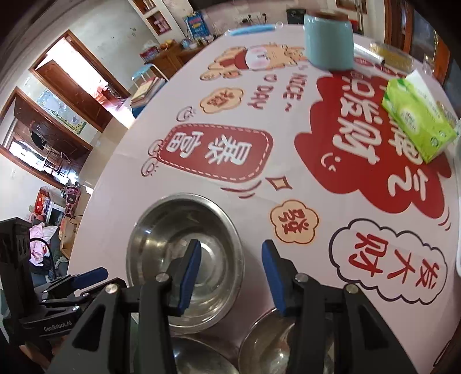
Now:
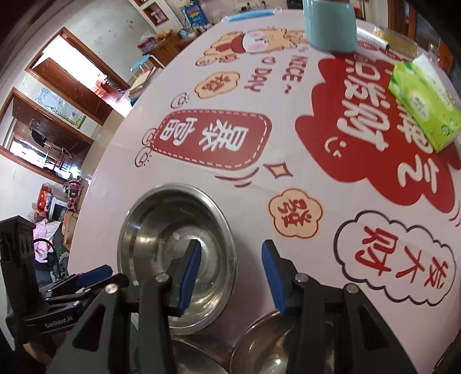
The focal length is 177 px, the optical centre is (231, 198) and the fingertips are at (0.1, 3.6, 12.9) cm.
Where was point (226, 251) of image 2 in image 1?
[234, 254]
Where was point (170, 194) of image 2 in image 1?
[179, 203]
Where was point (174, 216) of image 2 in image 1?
[182, 224]
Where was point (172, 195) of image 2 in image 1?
[181, 204]
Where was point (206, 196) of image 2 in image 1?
[216, 205]
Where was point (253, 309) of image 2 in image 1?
[256, 310]
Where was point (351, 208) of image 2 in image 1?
[344, 216]
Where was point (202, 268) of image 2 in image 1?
[208, 272]
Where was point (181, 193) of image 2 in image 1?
[190, 202]
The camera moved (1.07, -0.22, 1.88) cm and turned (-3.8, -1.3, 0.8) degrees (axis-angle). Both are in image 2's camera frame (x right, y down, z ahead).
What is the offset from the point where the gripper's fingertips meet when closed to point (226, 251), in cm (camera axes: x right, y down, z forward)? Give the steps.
Same point in image 1: (234, 254)
Lens distortion: small
Without the rotation = (234, 254) rotated by (3.8, 1.3, -0.8) degrees = (239, 241)
Shift in x = 239 − 226 = 13 px
Pixels from centre = 239 − 231 = 8 px
Depth = (focal length × move right − pixels from centre × move ahead) / shift = (177 × 1.07 − 8 × 1.88) / 13 = (189.39 − 15.04) / 13 = 174.35 / 13 = 13.4 cm
Right of the camera ≈ -0.4 cm
Down from the camera ≈ 4.2 cm
From the fingertips = (right, down, depth) − fingertips = (-0.4, 4.2, 13.4) − (0.1, 3.6, 12.9) = (-0.5, 0.6, 0.5) cm
Between the fingers? yes
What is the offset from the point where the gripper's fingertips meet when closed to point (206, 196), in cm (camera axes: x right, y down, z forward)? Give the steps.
Same point in image 1: (216, 205)
Lens distortion: small
Without the rotation = (216, 205) rotated by (3.8, 1.3, -0.8) degrees = (220, 193)
Shift in x = 220 − 206 = 14 px
Pixels from centre = 220 − 231 = -11 px
Depth = (focal length × move right − pixels from centre × move ahead) / shift = (177 × 1.07 − (-11) × 1.88) / 14 = (189.39 − (-20.68)) / 14 = 210.07 / 14 = 15.0 cm
Right of the camera = (x − centre x) × depth / focal length = (206 − 231) × 15.0 / 177 = -2.1 cm
Down from the camera = (y − centre y) × depth / focal length = (196 − 198) × 15.0 / 177 = -0.2 cm
From the fingertips = (right, down, depth) − fingertips = (-2.1, -0.2, 15.0) − (0.1, 3.6, 12.9) = (-2.2, -3.8, 2.1) cm
Between the fingers? no
